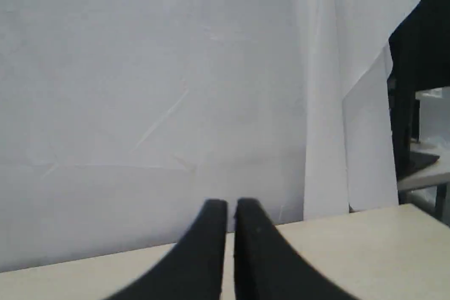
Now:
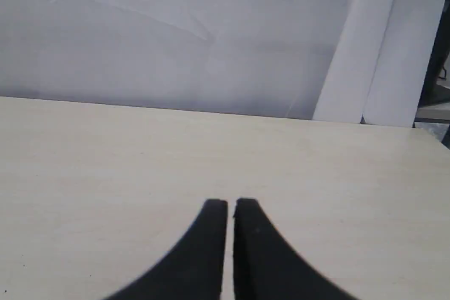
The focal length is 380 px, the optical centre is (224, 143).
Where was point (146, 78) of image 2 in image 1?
[142, 218]
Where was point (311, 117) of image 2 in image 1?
[302, 218]
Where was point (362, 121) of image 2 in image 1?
[350, 210]
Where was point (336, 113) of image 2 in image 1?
[324, 207]
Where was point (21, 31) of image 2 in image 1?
[22, 205]
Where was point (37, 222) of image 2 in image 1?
out of view
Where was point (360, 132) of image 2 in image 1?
[352, 222]
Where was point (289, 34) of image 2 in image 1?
[261, 149]
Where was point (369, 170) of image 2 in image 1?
[367, 262]
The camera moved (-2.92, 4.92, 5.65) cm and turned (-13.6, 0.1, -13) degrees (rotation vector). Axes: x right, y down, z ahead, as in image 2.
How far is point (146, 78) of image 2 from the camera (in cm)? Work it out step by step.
Match in image 1: (142, 218)
Lens distortion: small
With the camera's turn undone = (142, 218) rotated by (13.6, -0.1, 13) degrees = (138, 107)
Disparity in y = 107 − 78 = 29 px
Pixels from centre = 107 − 143 = -36 px
Depth = (focal length × move down − pixels from centre × move ahead) ÷ disparity = (380 × 4.92 − (-36) × 5.65) ÷ 29 = (1869.6 − (-203.4)) ÷ 29 = 2073 ÷ 29 = 71.5 cm
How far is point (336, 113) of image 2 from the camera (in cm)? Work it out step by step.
Match in image 1: (324, 207)
Lens distortion: small
With the camera's turn undone = (324, 207) rotated by (13.6, -0.1, 13) degrees = (315, 137)
Disparity in y = 137 − 113 = 24 px
Pixels from centre = 137 − 143 = -6 px
Depth = (focal length × move down − pixels from centre × move ahead) ÷ disparity = (380 × 4.92 − (-6) × 5.65) ÷ 24 = (1869.6 − (-33.9)) ÷ 24 = 1903.5 ÷ 24 = 79.3 cm
